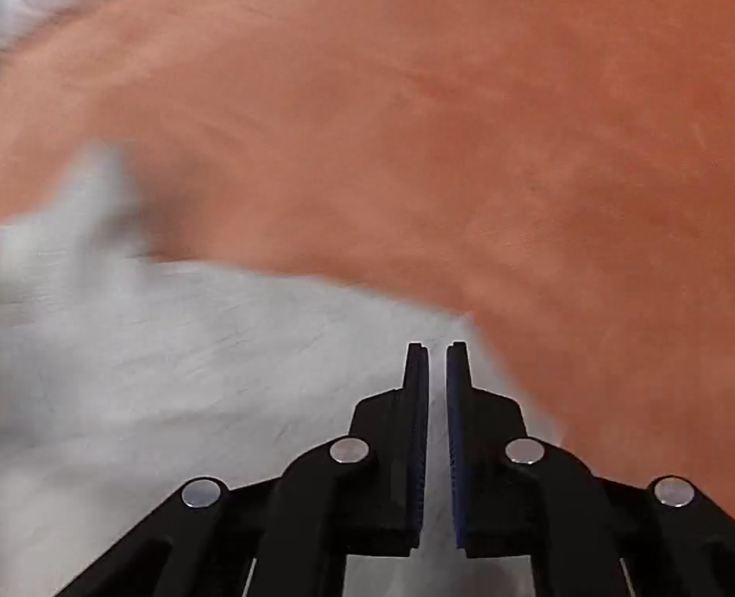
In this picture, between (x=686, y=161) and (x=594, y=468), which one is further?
(x=686, y=161)

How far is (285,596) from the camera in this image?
5.6cm

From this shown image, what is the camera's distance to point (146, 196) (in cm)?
26.8

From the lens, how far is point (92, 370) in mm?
194

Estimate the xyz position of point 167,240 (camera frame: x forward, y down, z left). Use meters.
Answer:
(0.244, -0.028, 0.109)

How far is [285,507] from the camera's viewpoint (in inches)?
2.91

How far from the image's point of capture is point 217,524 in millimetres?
72

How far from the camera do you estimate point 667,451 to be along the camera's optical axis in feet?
0.423

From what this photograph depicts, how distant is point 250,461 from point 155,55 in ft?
1.206

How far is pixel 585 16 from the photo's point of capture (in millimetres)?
223

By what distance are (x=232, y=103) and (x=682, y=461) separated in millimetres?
301

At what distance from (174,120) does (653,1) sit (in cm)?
32.4

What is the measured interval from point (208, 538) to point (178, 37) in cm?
42.1

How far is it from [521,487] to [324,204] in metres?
0.166

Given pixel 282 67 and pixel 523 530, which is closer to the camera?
pixel 523 530

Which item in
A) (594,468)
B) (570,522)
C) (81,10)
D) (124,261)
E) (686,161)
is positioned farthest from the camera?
(81,10)

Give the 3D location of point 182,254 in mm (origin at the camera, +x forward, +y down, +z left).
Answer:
(236, -20, 96)

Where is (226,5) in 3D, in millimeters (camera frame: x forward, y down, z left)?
(360, -253, 135)

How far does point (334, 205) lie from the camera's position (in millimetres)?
216

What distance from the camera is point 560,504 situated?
0.225ft

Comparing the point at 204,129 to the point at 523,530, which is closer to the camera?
the point at 523,530

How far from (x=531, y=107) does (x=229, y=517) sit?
0.207 meters

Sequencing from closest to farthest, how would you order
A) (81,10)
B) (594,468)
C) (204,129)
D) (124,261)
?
(594,468)
(124,261)
(204,129)
(81,10)
